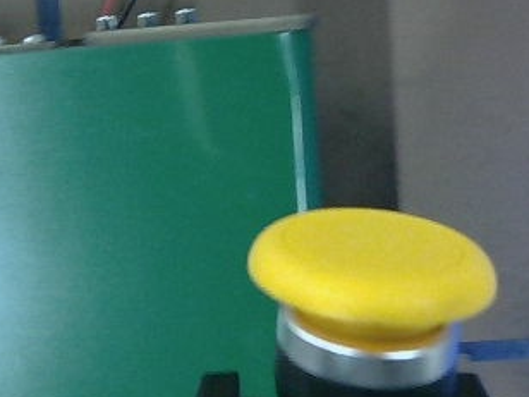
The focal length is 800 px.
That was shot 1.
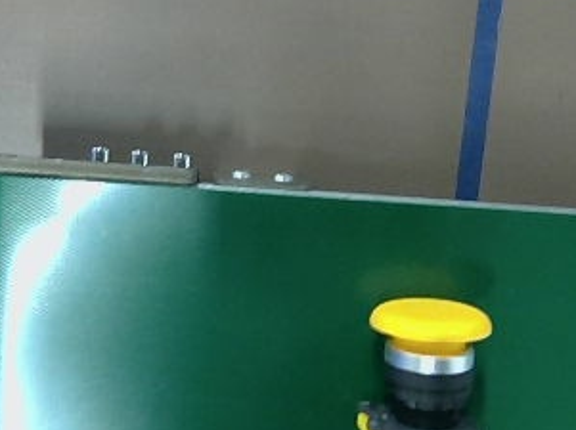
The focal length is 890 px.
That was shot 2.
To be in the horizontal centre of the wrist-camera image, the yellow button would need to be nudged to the left.
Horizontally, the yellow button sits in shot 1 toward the right.
